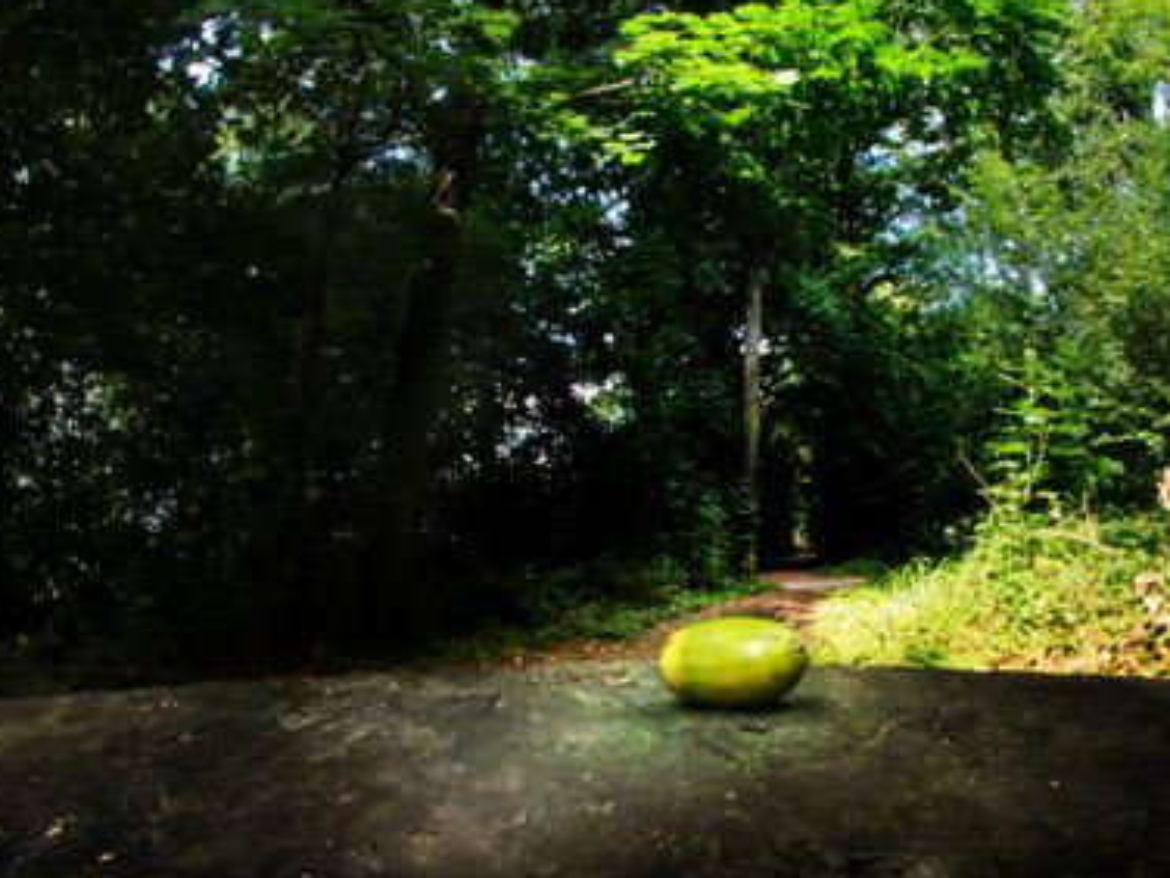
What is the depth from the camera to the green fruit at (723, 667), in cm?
164.4
